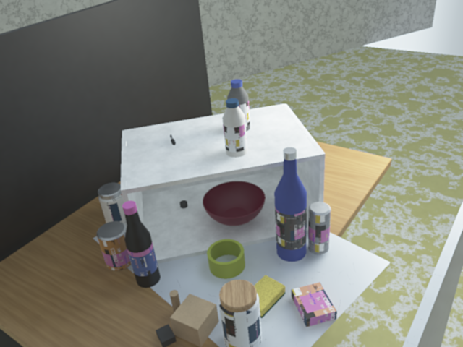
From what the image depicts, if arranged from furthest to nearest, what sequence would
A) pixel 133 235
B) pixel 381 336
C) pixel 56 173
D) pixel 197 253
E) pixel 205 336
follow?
1. pixel 381 336
2. pixel 56 173
3. pixel 197 253
4. pixel 133 235
5. pixel 205 336

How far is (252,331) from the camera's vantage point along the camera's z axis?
0.856 metres

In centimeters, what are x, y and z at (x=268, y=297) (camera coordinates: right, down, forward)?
(8.1, 27.6, 98.1)

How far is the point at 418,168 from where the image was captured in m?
3.014

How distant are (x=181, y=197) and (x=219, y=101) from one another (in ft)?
9.862

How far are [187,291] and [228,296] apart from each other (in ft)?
0.786

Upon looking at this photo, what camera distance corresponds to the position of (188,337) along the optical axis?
923 millimetres

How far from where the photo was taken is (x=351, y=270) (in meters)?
1.065

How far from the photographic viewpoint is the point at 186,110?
67.63 inches

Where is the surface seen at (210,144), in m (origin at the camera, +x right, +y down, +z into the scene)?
(-0.056, -0.075, 1.152)

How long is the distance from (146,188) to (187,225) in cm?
26.3

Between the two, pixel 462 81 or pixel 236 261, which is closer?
pixel 236 261

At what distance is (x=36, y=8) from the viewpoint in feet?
11.774

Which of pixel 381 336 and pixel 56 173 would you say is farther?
pixel 381 336

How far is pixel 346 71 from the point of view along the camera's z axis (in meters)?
4.637

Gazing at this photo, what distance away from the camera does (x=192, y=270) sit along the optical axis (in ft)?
3.638

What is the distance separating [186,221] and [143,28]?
0.654m
